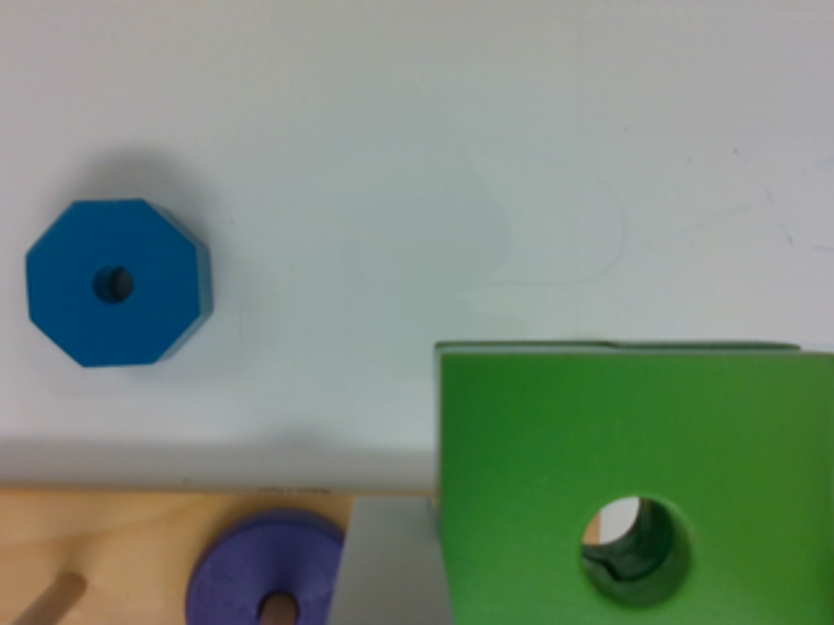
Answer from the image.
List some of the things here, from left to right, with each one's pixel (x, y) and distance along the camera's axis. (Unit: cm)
1. blue octagonal block: [110, 282], 34.9 cm
2. wooden peg board: [136, 553], 34.6 cm
3. purple round disc: [295, 553], 33.0 cm

